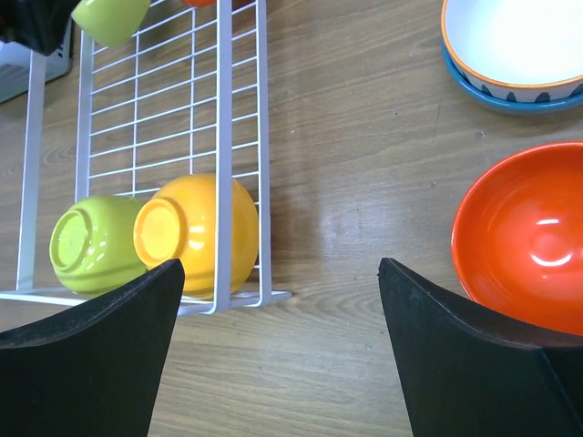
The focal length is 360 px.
Is the TCP nearer the yellow-green bowl @ [94, 259] or the orange bowl @ [516, 234]? Answer: orange bowl
What forward advance puts the fingertips level with the blue bowl @ [498, 105] (inches)? Just the number. Answer: 4.5
Must the jaws be moved left so they line up with the blue bowl @ [498, 105]? Answer: no
